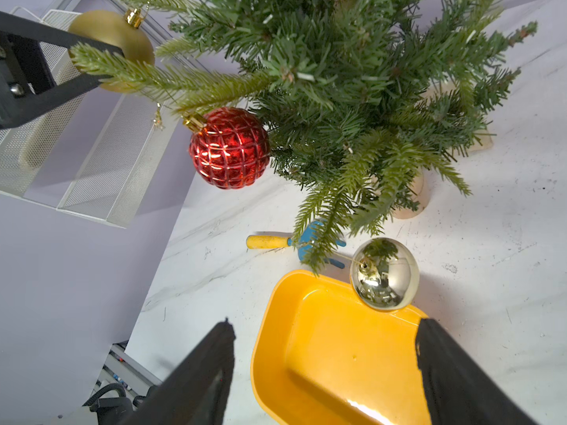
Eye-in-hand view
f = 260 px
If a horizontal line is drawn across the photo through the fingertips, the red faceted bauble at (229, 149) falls above it.
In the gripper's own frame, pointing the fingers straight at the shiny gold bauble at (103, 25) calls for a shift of 6.8 inches to the left and 3.9 inches up.
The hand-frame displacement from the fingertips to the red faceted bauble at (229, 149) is 2.6 inches to the left, 1.1 inches up and 4.3 inches forward.
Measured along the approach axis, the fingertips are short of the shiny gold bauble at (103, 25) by 6.7 inches.
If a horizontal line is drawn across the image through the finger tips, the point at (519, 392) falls below it.
